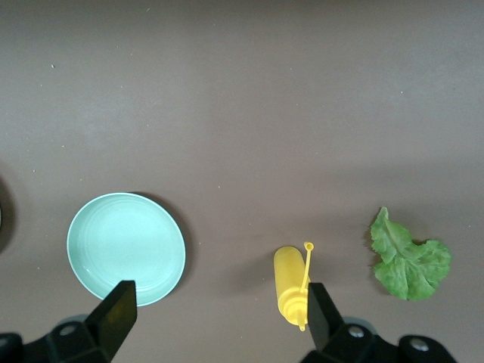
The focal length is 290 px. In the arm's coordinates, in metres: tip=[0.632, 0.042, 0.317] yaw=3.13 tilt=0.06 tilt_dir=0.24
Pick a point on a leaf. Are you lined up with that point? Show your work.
Leaf: pixel (411, 270)
Where the gripper would land: (246, 194)
Error right in the image ≈ 0.266 m
Error up in the image ≈ -0.125 m
Image right, in the arm's axes = (cos(yaw), sin(yaw)) = (cos(3.13), sin(3.13)) = (-1.000, 0.012)
Image up, in the arm's axes = (-sin(yaw), cos(yaw)) = (-0.012, -1.000)
Move = error right * image right + error up * image up = 0.266 * (-1.000, 0.012) + (-0.125) * (-0.012, -1.000) = (-0.265, 0.128) m
New position = tip + move = (0.632, 0.042) + (-0.265, 0.128) = (0.367, 0.170) m
Distance to move = sqrt((-0.265)^2 + 0.128^2) = 0.294 m
Lined up (within 0.02 m)? 0.294 >= 0.02, so no
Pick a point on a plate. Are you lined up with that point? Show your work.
Plate: pixel (123, 237)
Where the gripper would land: (246, 194)
Error right in the image ≈ -0.208 m
Error up in the image ≈ -0.073 m
Image right, in the arm's axes = (cos(yaw), sin(yaw)) = (cos(3.13), sin(3.13)) = (-1.000, 0.012)
Image up, in the arm's axes = (-sin(yaw), cos(yaw)) = (-0.012, -1.000)
Move = error right * image right + error up * image up = -0.208 * (-1.000, 0.012) + (-0.073) * (-0.012, -1.000) = (0.209, 0.071) m
New position = tip + move = (0.632, 0.042) + (0.209, 0.071) = (0.841, 0.113) m
Distance to move = sqrt(0.209^2 + 0.071^2) = 0.221 m
Lined up (within 0.02 m)? 0.221 >= 0.02, so no
